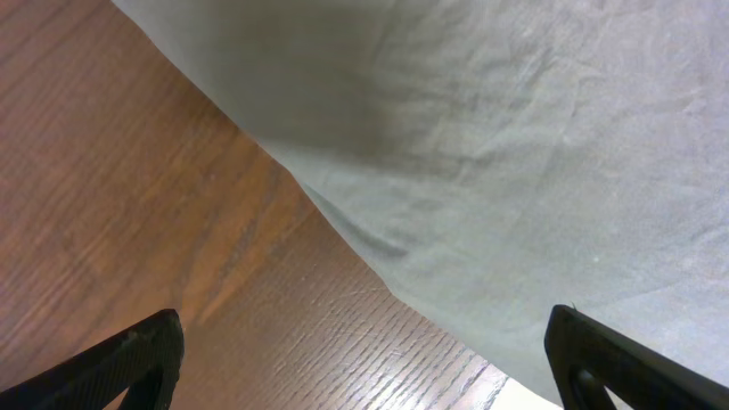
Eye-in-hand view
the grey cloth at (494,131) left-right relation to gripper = right
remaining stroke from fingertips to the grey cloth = 11.2 cm
